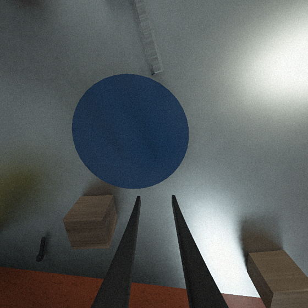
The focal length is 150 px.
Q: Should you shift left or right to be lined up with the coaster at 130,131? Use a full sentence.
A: Measured against the claw, the coaster at 130,131 lies left.
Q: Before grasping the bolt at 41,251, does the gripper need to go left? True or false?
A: true
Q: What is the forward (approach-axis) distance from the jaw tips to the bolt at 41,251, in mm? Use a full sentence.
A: Ignoring sideways offset, the bolt at 41,251 is ahead of the fingertips along the tool axis by 17 mm.
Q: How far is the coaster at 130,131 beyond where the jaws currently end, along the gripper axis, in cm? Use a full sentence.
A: The gripper's remaining advance to be level with the coaster at 130,131 is 2.1 cm.
